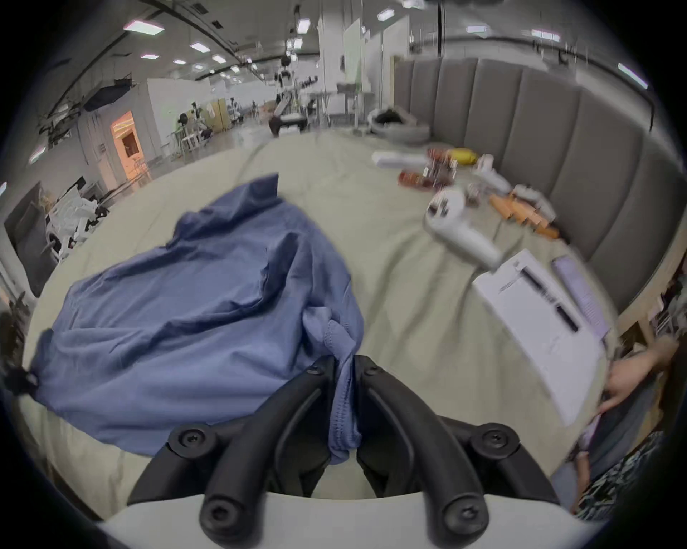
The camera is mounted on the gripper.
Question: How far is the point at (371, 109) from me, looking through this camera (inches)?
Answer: It's roughly 107.0 in from the lens.

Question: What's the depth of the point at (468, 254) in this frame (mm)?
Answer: I'd say 217 mm.

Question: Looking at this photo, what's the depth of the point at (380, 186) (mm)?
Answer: 340 mm or so.

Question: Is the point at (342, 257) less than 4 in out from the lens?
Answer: No.

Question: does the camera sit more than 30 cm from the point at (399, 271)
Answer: No.

